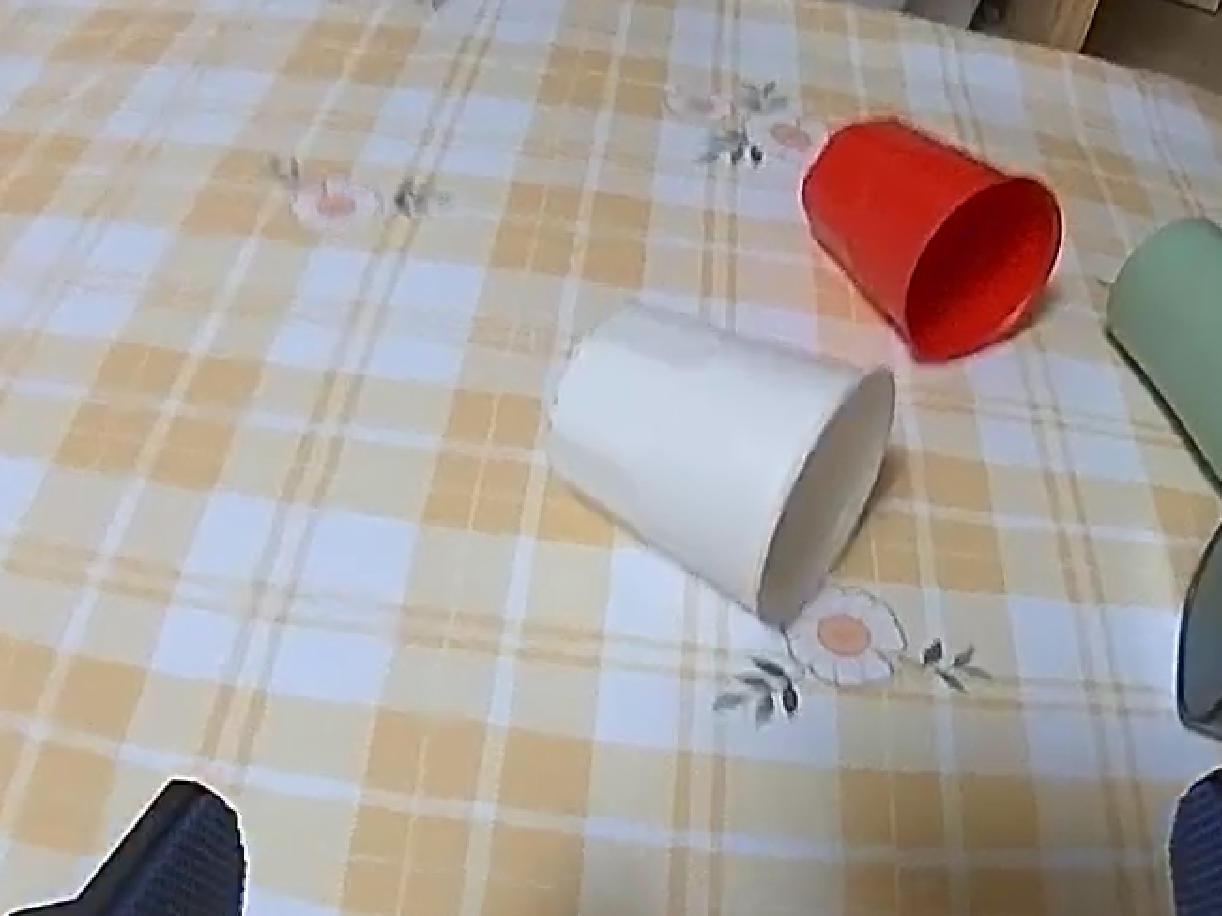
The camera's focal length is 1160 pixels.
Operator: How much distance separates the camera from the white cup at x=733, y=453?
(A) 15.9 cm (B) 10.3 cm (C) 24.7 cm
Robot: (C)
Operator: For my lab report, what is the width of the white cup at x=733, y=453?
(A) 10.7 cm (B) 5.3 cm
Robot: (B)
